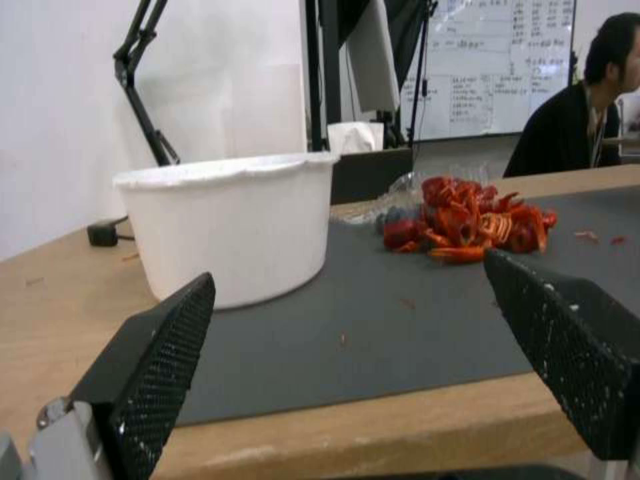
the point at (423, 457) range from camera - 0.15 m.
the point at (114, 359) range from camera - 0.08 m.
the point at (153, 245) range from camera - 0.27 m.
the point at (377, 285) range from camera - 0.30 m.
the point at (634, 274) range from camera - 0.28 m.
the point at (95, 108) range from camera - 0.69 m.
